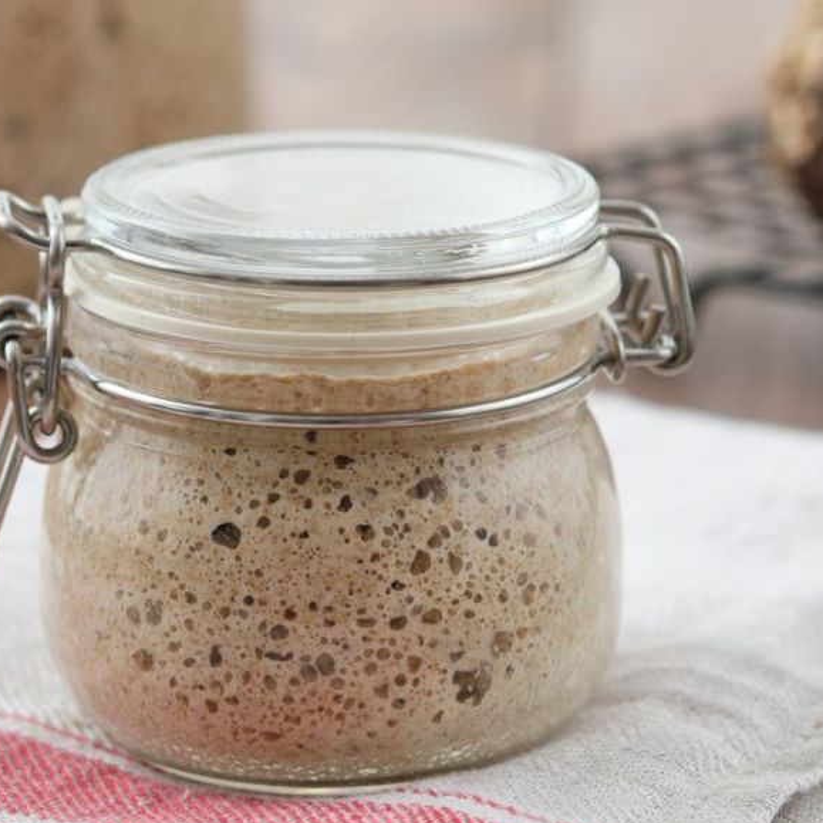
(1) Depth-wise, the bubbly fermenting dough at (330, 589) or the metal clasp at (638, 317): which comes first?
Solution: bubbly fermenting dough
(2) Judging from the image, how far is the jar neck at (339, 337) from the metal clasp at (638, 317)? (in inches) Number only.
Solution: 3.8
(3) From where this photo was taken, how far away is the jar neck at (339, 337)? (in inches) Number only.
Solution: 17.7
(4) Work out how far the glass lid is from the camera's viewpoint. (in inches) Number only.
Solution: 18.8
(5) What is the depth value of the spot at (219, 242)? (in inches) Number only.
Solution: 17.8
